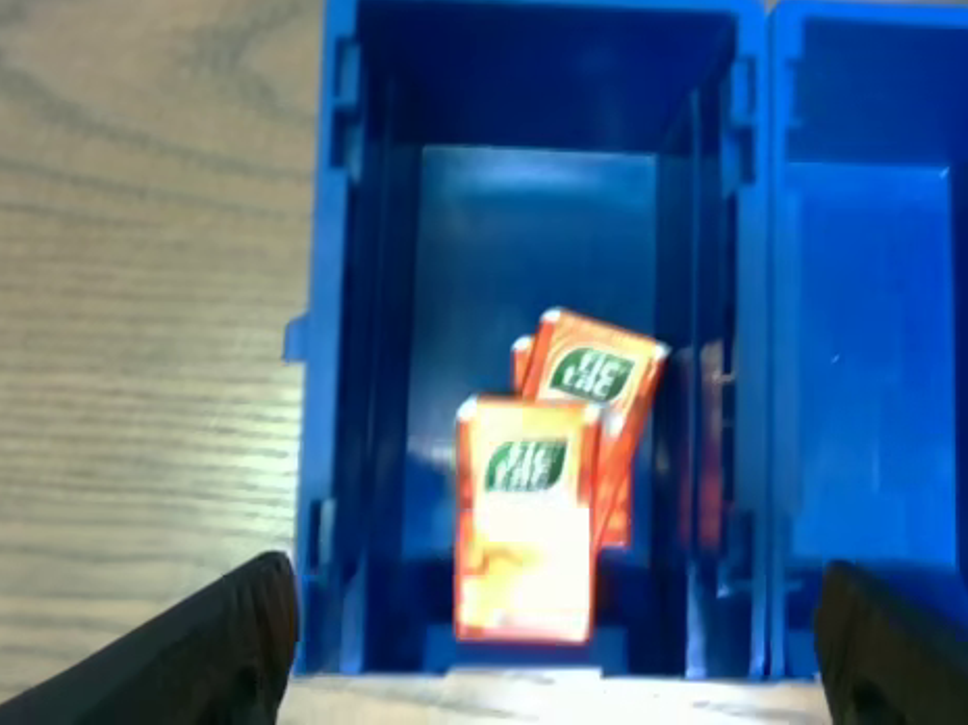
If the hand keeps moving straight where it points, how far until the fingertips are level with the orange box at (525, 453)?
7.5 cm more.
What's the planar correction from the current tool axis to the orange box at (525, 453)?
The gripper should go 0.9 cm left and 2.7 cm down.
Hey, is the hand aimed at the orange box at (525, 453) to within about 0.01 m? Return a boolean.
False
